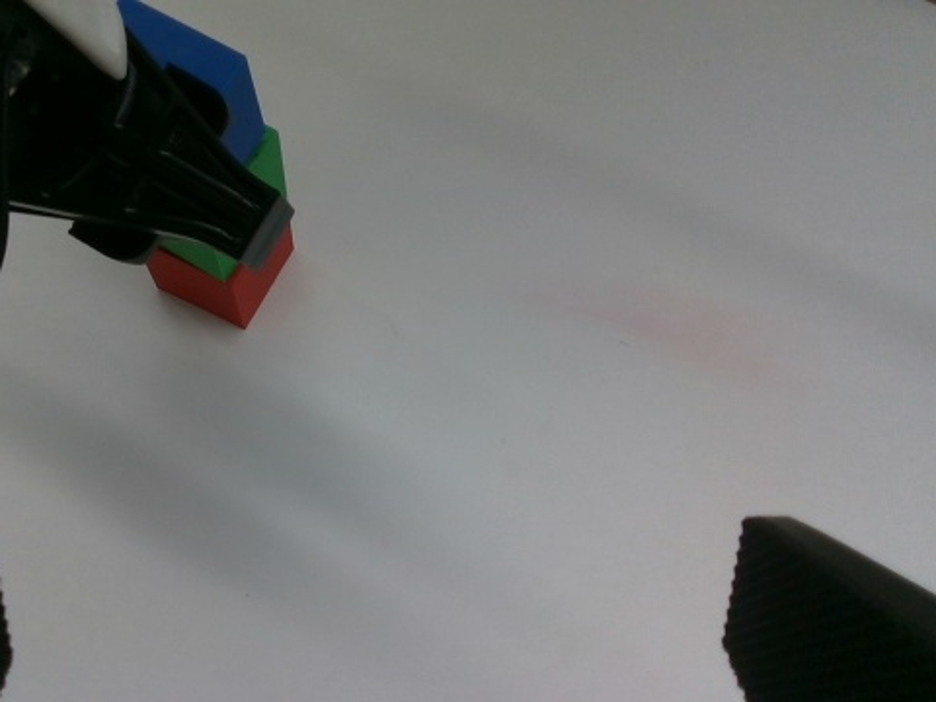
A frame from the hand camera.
### Would moving the gripper 15 cm in its pointing direction leave it still before the blue cube seen at <227, 71>?
Yes

### If I wanted my jaws lined up with the blue cube seen at <227, 71>, how far would I slide sideways?
Seen from the wrist camera, the blue cube seen at <227, 71> is offset from the fingertips by 4.6 cm left.

### In the camera on the hand, the blue cube seen at <227, 71> is how much up or down from the gripper center line?
Seen from the wrist camera, the blue cube seen at <227, 71> sits off the gripper axis vertically, at 5.5 cm up.

